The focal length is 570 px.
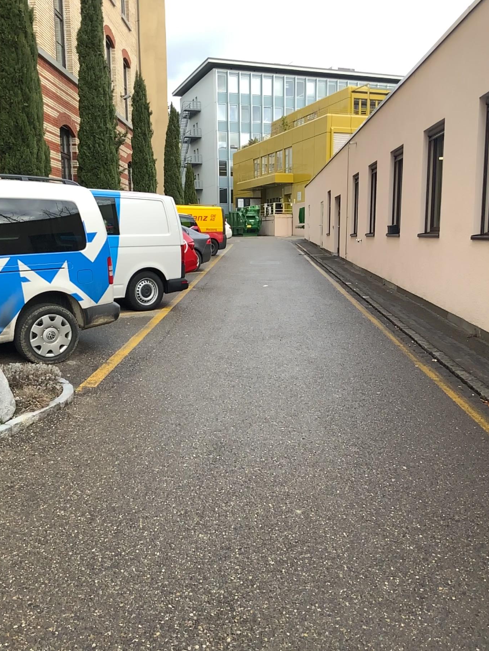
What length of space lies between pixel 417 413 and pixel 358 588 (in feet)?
7.51

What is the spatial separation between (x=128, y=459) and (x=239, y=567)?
1.29 m

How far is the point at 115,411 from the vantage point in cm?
441

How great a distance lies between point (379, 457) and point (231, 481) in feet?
3.37

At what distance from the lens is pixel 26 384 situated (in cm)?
441

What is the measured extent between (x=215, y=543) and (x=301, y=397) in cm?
219

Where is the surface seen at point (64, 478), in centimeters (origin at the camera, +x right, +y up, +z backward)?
(-105, -89, -334)

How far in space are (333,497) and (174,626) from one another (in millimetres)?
1288

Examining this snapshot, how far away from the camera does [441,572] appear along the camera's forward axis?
2.56m

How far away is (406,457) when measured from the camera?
3.75 metres

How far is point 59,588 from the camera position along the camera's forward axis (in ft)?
7.80

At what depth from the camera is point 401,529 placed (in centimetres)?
289

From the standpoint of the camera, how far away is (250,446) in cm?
387

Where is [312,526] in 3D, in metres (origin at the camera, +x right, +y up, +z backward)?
(0.34, -1.01, -2.90)

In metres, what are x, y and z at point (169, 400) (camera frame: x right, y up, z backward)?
(-0.61, -0.61, -4.67)

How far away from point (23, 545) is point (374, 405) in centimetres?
288

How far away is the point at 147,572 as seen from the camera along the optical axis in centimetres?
250

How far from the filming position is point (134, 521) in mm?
2901
